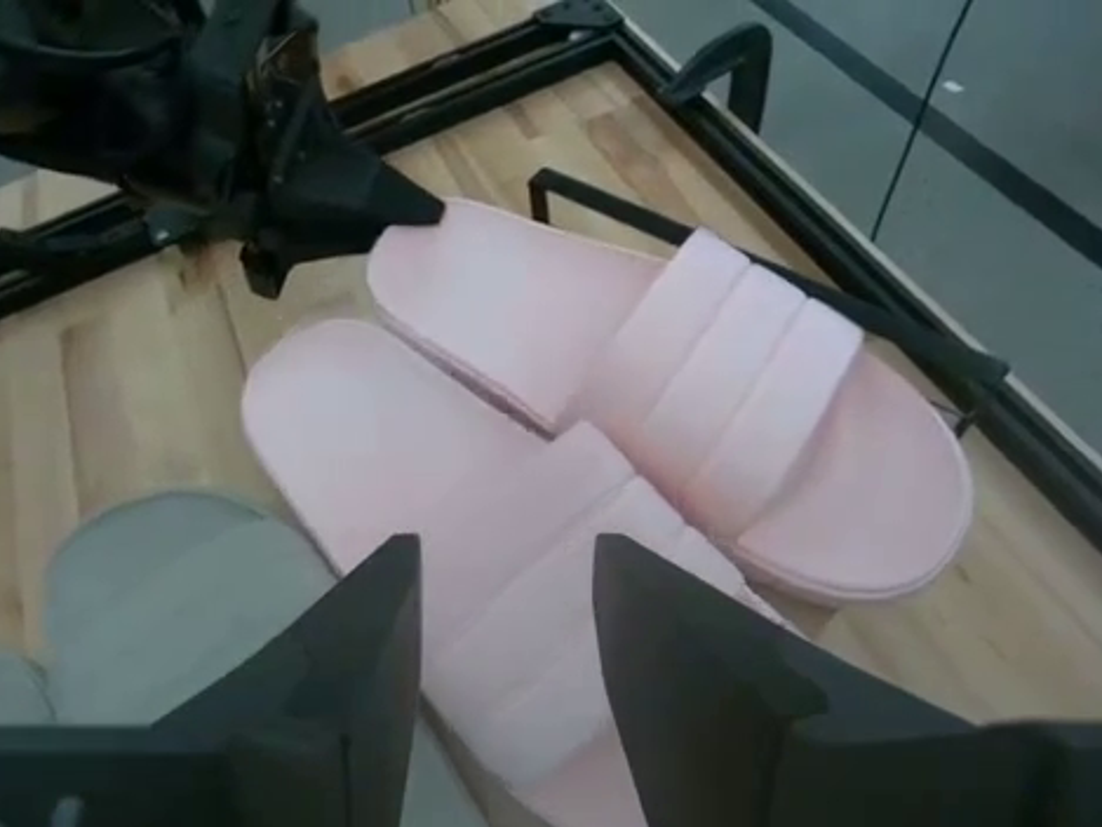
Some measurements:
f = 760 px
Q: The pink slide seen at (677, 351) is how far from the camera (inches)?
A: About 9.8 in from the camera.
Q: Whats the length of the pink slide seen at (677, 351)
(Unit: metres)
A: Around 0.236 m long.
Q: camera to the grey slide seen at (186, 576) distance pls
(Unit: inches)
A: Its depth is about 10.7 in.
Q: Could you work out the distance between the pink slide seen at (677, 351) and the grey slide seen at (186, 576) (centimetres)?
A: Straight line: 18.7 cm.
